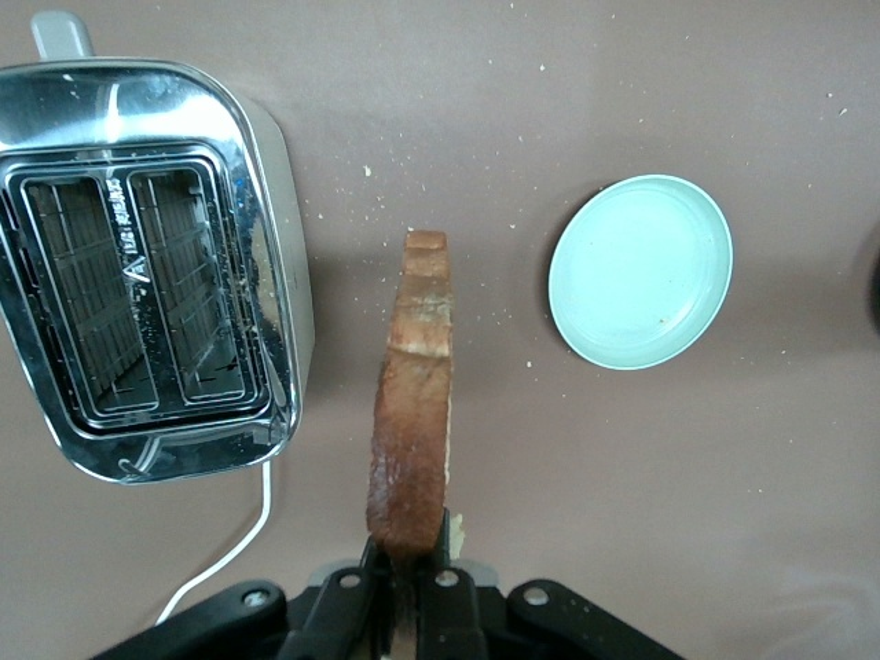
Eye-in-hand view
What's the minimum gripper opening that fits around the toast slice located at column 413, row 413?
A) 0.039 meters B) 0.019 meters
B
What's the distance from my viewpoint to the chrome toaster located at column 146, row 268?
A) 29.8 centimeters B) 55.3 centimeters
A
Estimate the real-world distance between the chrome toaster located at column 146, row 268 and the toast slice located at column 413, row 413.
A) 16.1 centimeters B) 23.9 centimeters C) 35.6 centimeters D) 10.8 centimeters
B
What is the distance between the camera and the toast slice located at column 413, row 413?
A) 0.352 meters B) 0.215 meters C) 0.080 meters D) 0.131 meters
D
